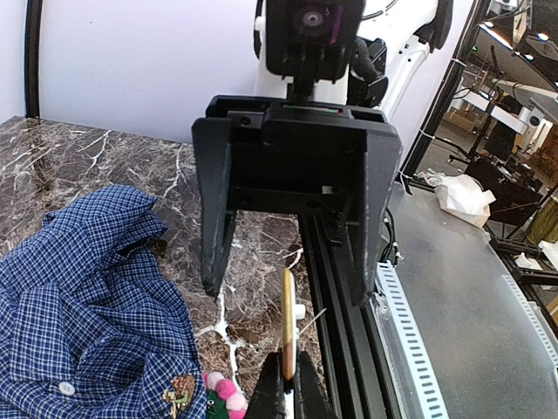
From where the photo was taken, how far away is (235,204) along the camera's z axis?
7.01 inches

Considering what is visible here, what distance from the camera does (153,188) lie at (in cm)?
46.2

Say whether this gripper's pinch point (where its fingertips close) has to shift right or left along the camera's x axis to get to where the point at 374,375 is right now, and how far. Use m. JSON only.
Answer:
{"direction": "right", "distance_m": 0.026}

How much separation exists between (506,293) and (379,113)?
0.596 meters

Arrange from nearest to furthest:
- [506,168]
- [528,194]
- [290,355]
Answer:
1. [290,355]
2. [528,194]
3. [506,168]

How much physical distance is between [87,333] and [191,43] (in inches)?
22.13

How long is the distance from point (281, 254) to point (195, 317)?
0.163 metres

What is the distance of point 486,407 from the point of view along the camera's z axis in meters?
0.270

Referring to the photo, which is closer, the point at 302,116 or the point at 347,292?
the point at 302,116

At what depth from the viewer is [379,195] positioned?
126mm

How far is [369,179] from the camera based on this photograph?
0.424 feet

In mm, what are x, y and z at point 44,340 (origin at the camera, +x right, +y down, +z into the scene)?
(-176, 101, 167)

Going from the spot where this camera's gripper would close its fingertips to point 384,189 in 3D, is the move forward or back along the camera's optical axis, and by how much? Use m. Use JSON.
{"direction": "forward", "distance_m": 0.035}

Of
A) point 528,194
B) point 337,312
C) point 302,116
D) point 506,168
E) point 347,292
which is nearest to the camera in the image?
point 302,116

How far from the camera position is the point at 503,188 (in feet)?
9.299

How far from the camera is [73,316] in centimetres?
21.9

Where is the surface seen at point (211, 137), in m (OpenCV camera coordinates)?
(-0.030, -0.033, 0.137)

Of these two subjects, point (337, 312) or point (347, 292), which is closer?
point (337, 312)

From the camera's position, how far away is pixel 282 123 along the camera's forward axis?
0.473 ft

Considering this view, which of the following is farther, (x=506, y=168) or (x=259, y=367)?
(x=506, y=168)

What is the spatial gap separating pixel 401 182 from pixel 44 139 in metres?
0.862

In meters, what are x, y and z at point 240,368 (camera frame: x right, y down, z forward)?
(-0.035, 0.162, 0.271)

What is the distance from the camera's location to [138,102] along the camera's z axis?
1.998 ft

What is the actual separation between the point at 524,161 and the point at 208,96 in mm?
4787

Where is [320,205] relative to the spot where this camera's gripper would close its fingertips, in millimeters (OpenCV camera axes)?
(25, -55, 88)

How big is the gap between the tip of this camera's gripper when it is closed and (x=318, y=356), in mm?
246

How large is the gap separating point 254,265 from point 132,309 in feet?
0.579
